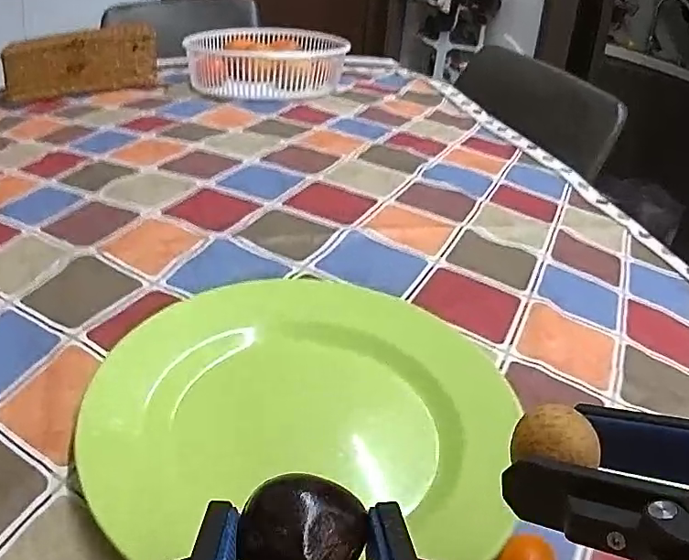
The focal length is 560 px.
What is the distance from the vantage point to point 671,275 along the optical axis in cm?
47.9

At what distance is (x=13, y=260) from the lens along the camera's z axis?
386mm

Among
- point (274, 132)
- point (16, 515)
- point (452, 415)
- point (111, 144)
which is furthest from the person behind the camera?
point (274, 132)

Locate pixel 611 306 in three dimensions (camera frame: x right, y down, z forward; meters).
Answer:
(0.215, 0.014, 0.418)

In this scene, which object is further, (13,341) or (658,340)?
(658,340)

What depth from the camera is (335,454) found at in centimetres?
25.9

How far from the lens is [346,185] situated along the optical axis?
1.776ft

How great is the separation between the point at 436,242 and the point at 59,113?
1.916ft

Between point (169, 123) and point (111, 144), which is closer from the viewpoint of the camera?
point (111, 144)

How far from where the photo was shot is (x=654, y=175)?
2.248 metres

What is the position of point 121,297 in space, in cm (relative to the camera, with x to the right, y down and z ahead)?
(-14.8, 0.9, 35.4)

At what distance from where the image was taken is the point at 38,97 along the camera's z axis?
0.777 meters

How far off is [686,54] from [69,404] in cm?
326.0

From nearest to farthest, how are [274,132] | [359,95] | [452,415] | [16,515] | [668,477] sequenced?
[668,477], [16,515], [452,415], [274,132], [359,95]

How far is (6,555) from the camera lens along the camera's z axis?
0.623ft

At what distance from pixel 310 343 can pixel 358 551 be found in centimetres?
21.7

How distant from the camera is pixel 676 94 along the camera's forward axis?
2.052 meters

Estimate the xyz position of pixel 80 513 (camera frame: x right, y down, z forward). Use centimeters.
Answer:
(-11.8, 10.2, 21.6)

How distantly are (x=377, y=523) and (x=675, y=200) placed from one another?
107.31 inches

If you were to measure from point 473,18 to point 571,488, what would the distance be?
2.191 metres

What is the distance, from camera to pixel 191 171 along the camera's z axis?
53.9 centimetres

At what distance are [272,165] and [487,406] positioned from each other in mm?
370

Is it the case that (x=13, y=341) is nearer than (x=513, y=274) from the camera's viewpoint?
Yes
